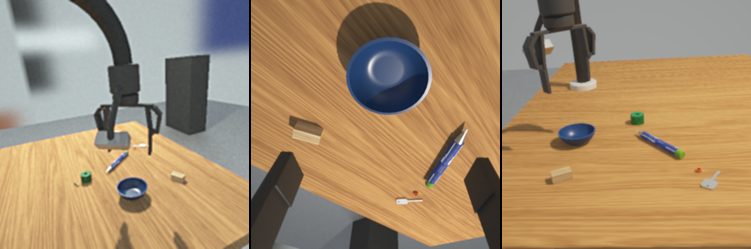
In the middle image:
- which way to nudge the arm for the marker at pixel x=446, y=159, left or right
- right
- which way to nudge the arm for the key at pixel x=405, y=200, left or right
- right
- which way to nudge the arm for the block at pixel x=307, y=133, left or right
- left
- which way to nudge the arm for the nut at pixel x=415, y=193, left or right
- right
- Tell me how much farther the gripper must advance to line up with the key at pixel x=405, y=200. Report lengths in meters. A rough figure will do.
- 0.13 meters
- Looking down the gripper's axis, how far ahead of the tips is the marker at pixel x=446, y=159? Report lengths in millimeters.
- 117 millimeters
